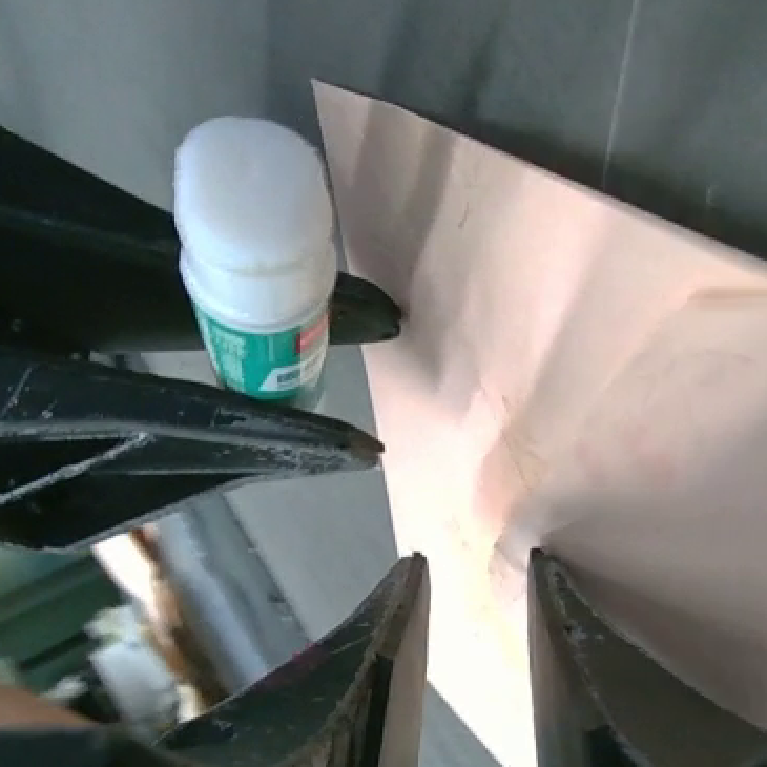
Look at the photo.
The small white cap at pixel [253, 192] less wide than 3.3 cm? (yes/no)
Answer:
yes
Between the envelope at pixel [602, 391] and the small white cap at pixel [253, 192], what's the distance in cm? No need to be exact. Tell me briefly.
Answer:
roughly 5 cm
